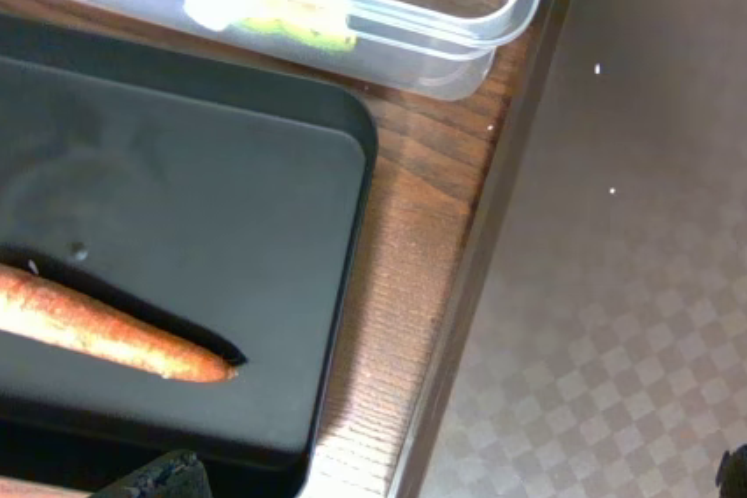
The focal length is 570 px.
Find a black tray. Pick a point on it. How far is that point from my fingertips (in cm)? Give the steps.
Where the fingertips would meet: at (454, 479), depth ≈ 9.5 cm
Black tray: at (181, 162), depth ≈ 27.6 cm
Forward = object depth - fingertip depth = 27.6 - 9.5 = 18.1 cm
Right of the fingertips ≈ -13.5 cm
Down from the fingertips ≈ -9.0 cm
Straight-line distance = √(forward² + right² + down²) = √(18.1² + (-13.5)² + (-9.0)²) = 24.3 cm
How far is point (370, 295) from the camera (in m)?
0.280
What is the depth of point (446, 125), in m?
0.284
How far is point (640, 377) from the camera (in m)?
0.284
